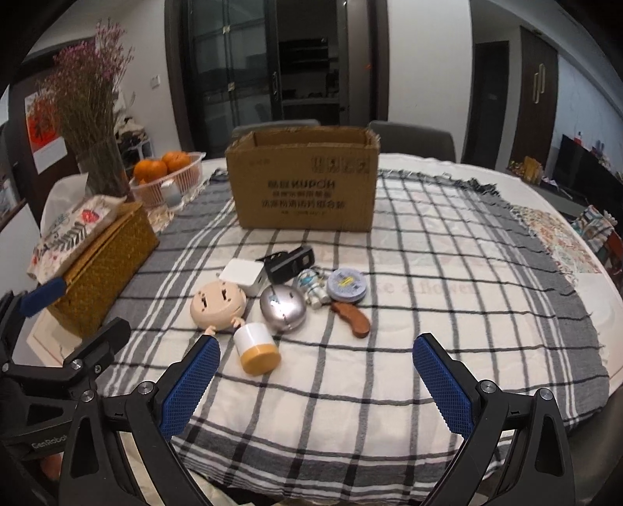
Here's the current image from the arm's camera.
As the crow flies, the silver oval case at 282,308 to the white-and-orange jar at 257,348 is 5.9 centimeters.
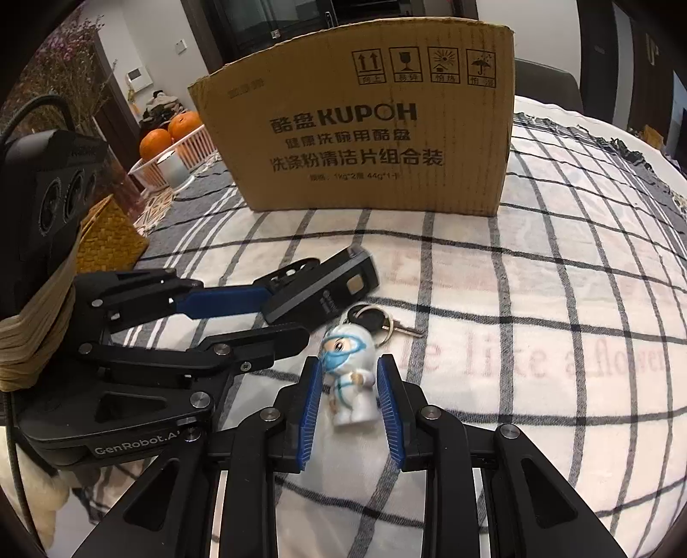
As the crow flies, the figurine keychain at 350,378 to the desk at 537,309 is 12.0 centimeters.
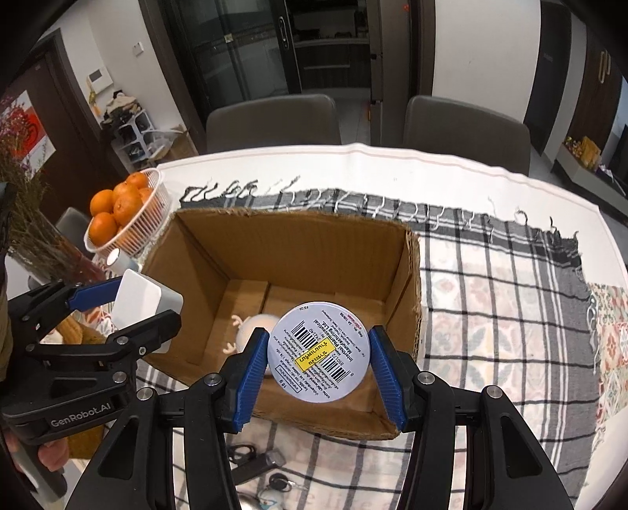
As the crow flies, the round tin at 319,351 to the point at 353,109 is 272.9 centimeters.
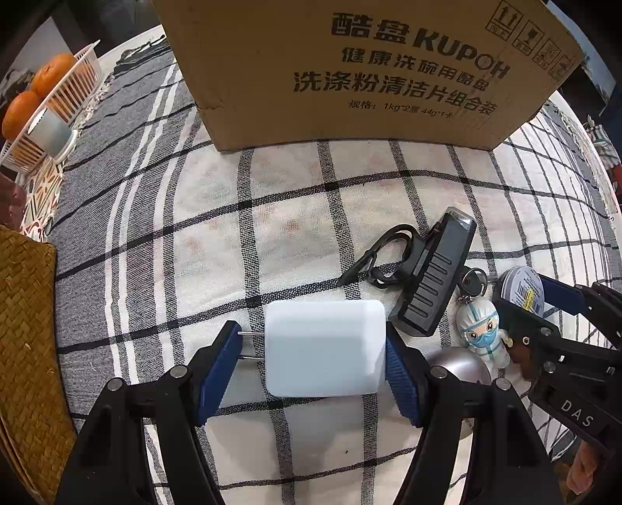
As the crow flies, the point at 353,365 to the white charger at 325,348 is 1.5 centimeters.
